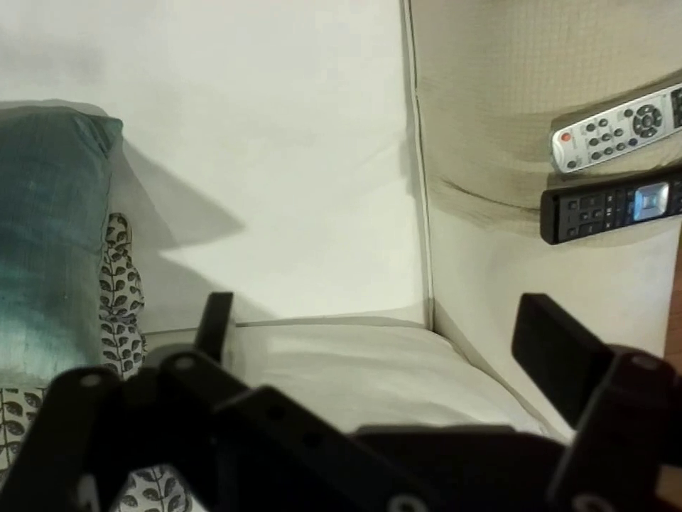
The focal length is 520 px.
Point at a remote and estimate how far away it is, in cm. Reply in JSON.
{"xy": [587, 210], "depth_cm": 47.9}
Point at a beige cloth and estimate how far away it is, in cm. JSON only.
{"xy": [521, 59], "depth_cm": 48.9}
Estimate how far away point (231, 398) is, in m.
0.096
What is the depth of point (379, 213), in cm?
74.1
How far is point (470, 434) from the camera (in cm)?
9.6
